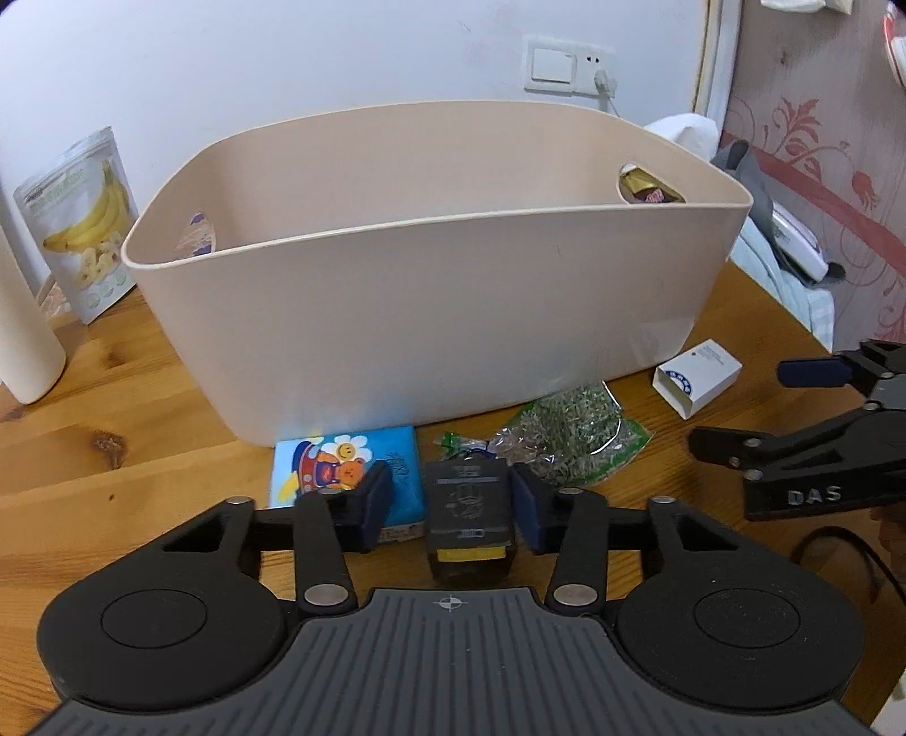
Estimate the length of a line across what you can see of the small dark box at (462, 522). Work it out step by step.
True span ~ 2.7 cm
Edge pixels: (426, 525), (511, 518)
Apparent span = sqrt((511 - 426)**2 + (525 - 518)**2) = 85 px
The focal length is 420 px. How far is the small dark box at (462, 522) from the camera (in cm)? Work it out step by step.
Distance = focal length * true span / apparent span = 420 * 2.7 / 85 = 13.3 cm
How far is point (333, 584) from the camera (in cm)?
6.4
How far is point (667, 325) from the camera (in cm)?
19.7
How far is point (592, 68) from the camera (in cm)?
51.2
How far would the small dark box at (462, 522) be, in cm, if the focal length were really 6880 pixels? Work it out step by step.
Distance = focal length * true span / apparent span = 6880 * 2.7 / 85 = 218.5 cm
